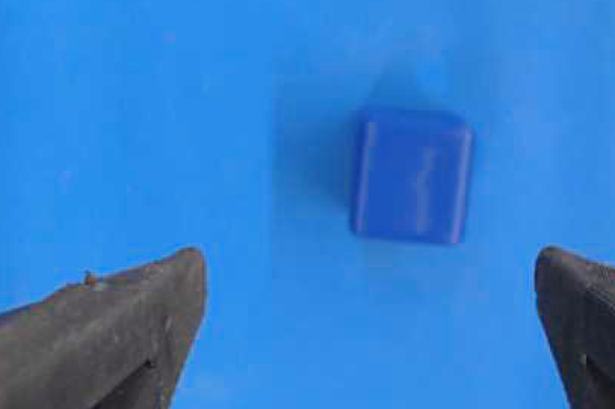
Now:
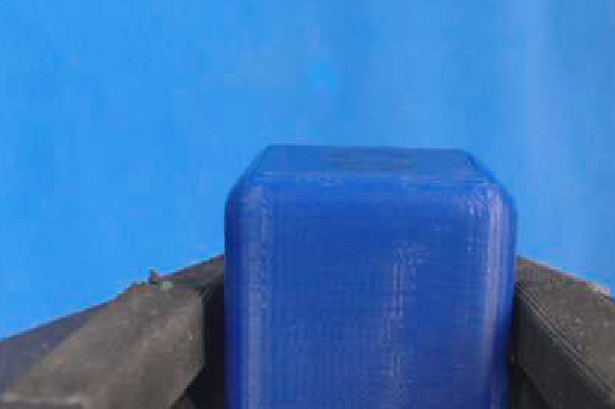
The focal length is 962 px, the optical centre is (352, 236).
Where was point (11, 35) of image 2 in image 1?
[104, 7]
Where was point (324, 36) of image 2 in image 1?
[436, 33]
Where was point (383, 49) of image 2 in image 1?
[497, 50]
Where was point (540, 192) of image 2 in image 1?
out of view
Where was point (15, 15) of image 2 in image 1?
out of view
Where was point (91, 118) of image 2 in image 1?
[183, 102]
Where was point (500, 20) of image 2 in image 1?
out of view
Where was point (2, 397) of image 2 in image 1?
on the gripper
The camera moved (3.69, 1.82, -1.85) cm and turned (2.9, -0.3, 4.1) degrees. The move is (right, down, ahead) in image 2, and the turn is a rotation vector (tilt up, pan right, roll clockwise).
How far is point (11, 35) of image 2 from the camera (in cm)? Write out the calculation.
Match in image 1: (104, 7)
Lens distortion: small
Without the rotation = (104, 7) rotated by (-2.9, 0.3, -4.1) degrees = (98, 76)
Disparity in x = 98 − 11 = 87 px
Pixels from centre = 98 − 352 = -254 px
Depth = (focal length × move right − pixels from centre × move ahead) ÷ disparity = (962 × 3.69 − (-254) × (-1.85)) ÷ 87 = (3549.78 − 469.9) ÷ 87 = 3079.88 ÷ 87 = 35.4 cm
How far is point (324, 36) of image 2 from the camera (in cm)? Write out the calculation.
Match in image 1: (436, 33)
Lens distortion: small
Without the rotation = (436, 33) rotated by (-2.9, 0.3, -4.1) degrees = (427, 78)
Disparity in x = 427 − 324 = 103 px
Pixels from centre = 427 − 352 = 75 px
Depth = (focal length × move right − pixels from centre × move ahead) ÷ disparity = (962 × 3.69 − 75 × (-1.85)) ÷ 103 = (3549.78 − (-138.75)) ÷ 103 = 3688.53 ÷ 103 = 35.8 cm
